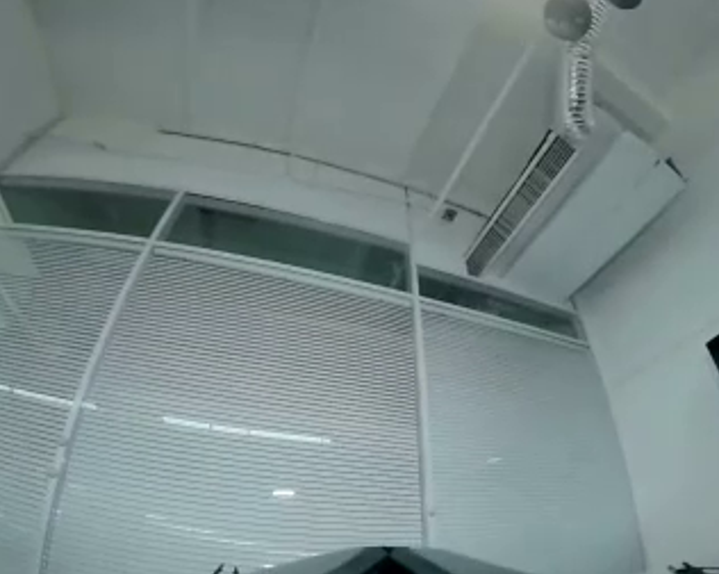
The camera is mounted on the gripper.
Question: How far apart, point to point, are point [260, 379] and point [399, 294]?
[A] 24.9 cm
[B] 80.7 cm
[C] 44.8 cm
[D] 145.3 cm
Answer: B

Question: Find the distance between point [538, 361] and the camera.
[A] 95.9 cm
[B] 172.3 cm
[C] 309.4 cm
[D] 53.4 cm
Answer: B

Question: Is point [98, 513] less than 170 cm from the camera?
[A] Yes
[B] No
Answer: A

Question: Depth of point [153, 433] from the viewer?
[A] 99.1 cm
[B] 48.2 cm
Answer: A

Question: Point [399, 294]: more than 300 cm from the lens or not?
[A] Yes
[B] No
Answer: B

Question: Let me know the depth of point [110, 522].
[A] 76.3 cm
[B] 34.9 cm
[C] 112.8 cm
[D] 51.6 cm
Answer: A

